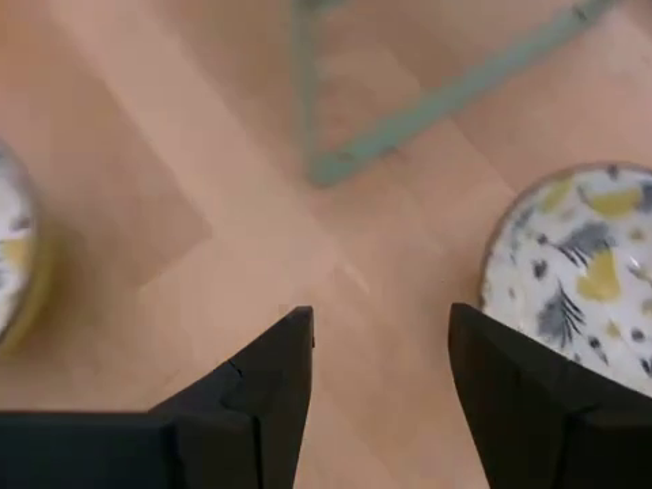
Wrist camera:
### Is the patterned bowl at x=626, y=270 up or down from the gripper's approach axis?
The gripper should go down.

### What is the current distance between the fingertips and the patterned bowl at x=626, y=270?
18.3cm in a straight line.

